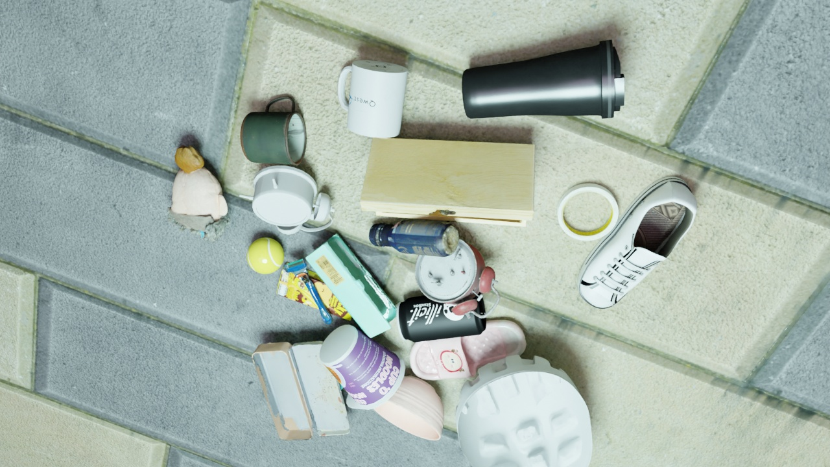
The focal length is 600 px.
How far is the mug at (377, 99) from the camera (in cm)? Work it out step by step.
Edges: (372, 60), (372, 137)
Physical span parallel to the image plane ≈ 11.9 cm
Apparent span = 137 - 60 = 77 px
Distance = focal length * physical span / apparent span = 600 * 11.9 / 77 = 92.7 cm
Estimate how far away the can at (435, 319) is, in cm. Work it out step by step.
Edges: (400, 330), (486, 320)
Physical span parallel to the image plane ≈ 15.3 cm
Apparent span = sqrt((486 - 400)^2 + (330 - 320)^2) = 87 px
Distance = focal length * physical span / apparent span = 600 * 15.3 / 87 = 105.5 cm
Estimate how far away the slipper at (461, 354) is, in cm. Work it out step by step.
Edges: (411, 368), (524, 334)
Physical span parallel to the image plane ≈ 21.7 cm
Apparent span = sqrt((524 - 411)^2 + (368 - 334)^2) = 118 px
Distance = focal length * physical span / apparent span = 600 * 21.7 / 118 = 110.3 cm
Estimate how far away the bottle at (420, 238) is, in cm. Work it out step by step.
Edges: (369, 233), (459, 240)
Physical span parallel to the image plane ≈ 14.9 cm
Apparent span = sqrt((459 - 369)^2 + (240 - 233)^2) = 90 px
Distance = focal length * physical span / apparent span = 600 * 14.9 / 90 = 99.3 cm
